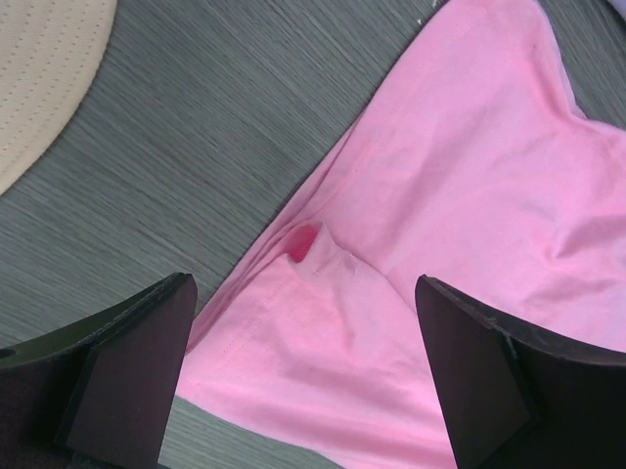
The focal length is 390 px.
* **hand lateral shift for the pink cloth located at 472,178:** 0.114 meters to the right
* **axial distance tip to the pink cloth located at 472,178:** 0.117 meters
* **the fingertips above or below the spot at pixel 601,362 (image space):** above
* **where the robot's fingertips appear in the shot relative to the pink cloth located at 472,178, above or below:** below
